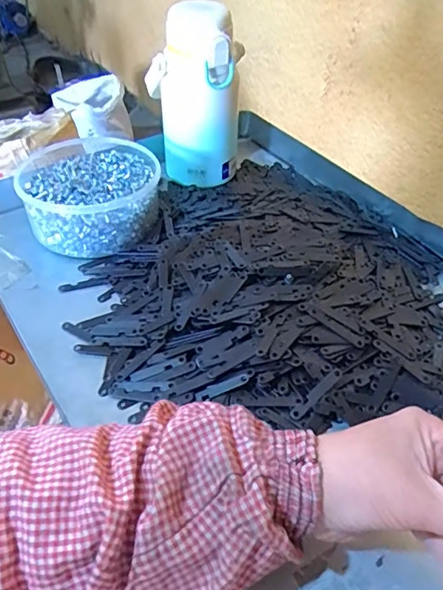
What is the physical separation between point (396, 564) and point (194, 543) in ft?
0.46

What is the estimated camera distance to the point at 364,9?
4.574ft

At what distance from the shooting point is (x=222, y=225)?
534 mm

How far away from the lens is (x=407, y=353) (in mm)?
425

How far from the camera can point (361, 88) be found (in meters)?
1.49

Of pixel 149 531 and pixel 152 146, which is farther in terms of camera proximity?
pixel 152 146

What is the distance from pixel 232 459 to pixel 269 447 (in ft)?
0.07

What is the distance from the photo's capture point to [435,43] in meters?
1.28

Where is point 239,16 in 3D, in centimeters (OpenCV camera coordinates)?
(6.8, -106.3, 196.2)

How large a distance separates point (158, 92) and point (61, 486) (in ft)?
1.55

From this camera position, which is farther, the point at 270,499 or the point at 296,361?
the point at 296,361

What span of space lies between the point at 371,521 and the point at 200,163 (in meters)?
0.46

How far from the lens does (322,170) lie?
666mm

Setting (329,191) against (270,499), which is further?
(329,191)

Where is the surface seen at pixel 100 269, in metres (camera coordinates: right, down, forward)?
(-0.124, -0.026, 0.531)

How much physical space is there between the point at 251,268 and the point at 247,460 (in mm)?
218

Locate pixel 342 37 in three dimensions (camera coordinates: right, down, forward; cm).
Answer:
(34.8, -74.4, 148.6)

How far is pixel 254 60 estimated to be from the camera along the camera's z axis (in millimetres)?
1867

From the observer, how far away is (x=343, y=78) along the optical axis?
151.8 centimetres

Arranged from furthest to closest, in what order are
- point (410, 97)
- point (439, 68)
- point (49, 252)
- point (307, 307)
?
point (410, 97), point (439, 68), point (49, 252), point (307, 307)

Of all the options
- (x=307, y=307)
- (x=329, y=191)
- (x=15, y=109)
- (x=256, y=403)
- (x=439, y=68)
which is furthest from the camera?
(x=15, y=109)

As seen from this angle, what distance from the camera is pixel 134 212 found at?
539mm

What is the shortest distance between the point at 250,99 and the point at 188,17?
1.47 m
